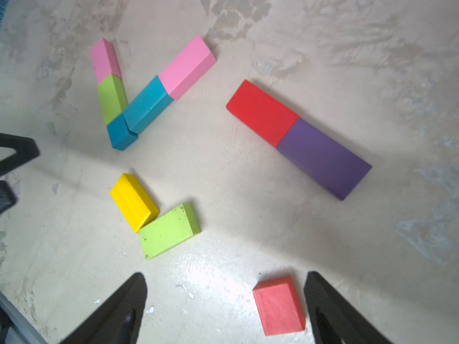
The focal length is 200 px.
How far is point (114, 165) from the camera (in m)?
0.253
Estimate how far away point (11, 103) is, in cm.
38.6
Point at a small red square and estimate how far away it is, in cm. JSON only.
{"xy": [279, 306], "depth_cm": 14.9}
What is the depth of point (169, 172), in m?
0.219
